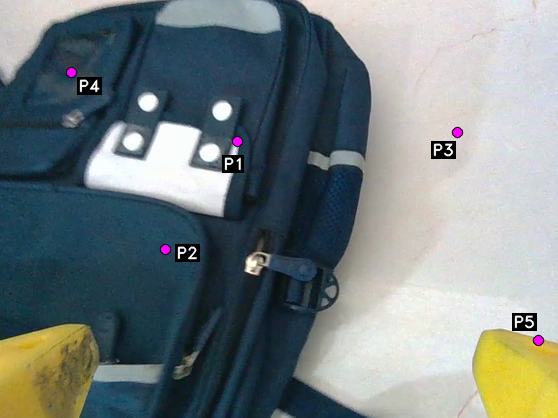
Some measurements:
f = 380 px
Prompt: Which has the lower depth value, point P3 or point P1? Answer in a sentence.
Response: The nearer to the camera, of point P3 and point P1, is point P1.

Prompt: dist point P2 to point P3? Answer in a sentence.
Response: The vector from point P2 to point P3 has a length of 25.8 cm.

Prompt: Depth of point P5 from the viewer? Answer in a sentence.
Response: The distance between the lens and point P5 is 8.3 cm.

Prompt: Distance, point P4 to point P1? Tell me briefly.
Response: Straight-line distance, point P4 to point P1: 18.7 cm.

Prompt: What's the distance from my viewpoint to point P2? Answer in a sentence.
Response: Looking through the camera, point P2 is about 23.6 cm away.

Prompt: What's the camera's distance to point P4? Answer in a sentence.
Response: The camera's distance to point P4 comes out to 33.5 cm.

